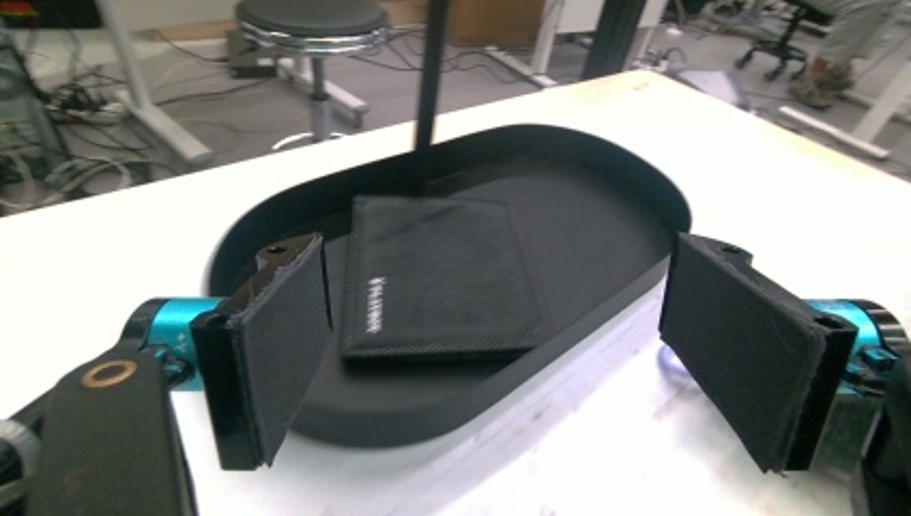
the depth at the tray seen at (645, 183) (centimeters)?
Roughly 33.0 cm from the viewpoint.
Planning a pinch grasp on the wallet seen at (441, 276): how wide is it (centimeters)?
Something like 9.6 cm.
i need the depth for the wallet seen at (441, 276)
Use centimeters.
Around 24.3 cm.
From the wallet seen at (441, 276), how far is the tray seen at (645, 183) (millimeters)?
178 mm or so.
